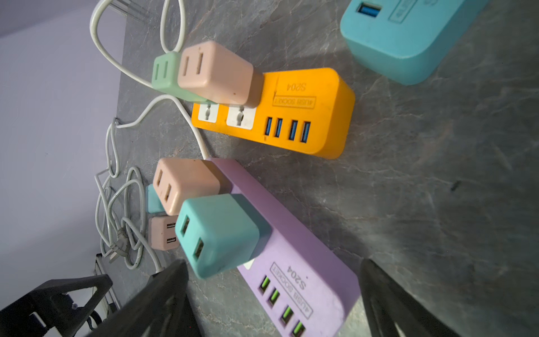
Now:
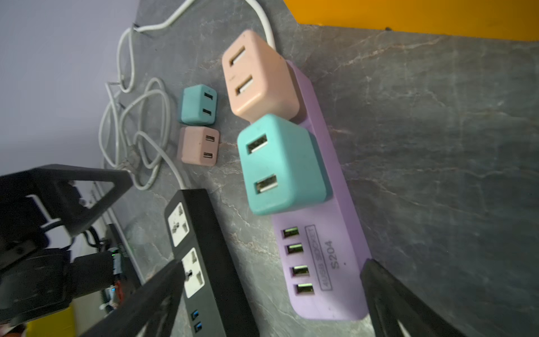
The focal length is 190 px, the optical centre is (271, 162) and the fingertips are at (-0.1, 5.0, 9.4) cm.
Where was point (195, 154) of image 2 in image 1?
[159, 242]
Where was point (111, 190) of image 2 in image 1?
[95, 292]
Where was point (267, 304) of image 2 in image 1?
out of view
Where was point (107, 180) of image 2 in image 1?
[91, 285]
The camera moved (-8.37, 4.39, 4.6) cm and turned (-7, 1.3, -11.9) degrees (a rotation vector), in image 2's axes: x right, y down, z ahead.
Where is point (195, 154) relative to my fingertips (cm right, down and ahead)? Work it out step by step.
Same point in image 1: (159, 242)
Lens distortion: small
With the camera's turn undone = (159, 242) rotated by (7, -1.3, 11.9) degrees = (146, 193)
Shift in x = 146 - 195 = -49 px
Pixels from centre = 146 - 271 = -125 px
Depth = (focal length * move right - pixels from centre * move ahead) / shift = (190 * (-8.37) - (-125) * 4.6) / (-49) = (-1590.3 - (-575)) / (-49) = -1015.3 / (-49) = 20.7 cm
Right of the camera = (x - centre x) * depth / focal length = (195 - 271) * 20.7 / 190 = -8.3 cm
Down from the camera = (y - centre y) * depth / focal length = (154 - 162) * 20.7 / 190 = -0.9 cm
From the fingertips = (right, down, depth) - fingertips = (-8.3, -0.9, 20.7) - (-0.1, 5.0, 9.4) = (-8.2, -5.9, 11.3) cm
Would closing now pinch that exact spot? no
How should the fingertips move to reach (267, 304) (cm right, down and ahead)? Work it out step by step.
Same point in image 1: out of view, so can't triangulate
Depth: about 16.5 cm
Right of the camera: about -0.4 cm
Down from the camera: about 11.6 cm
From the fingertips = (right, down, depth) - fingertips = (-0.4, 11.6, 16.5) - (-0.1, 5.0, 9.4) = (-0.3, 6.6, 7.1) cm
Would closing now pinch that exact spot? no
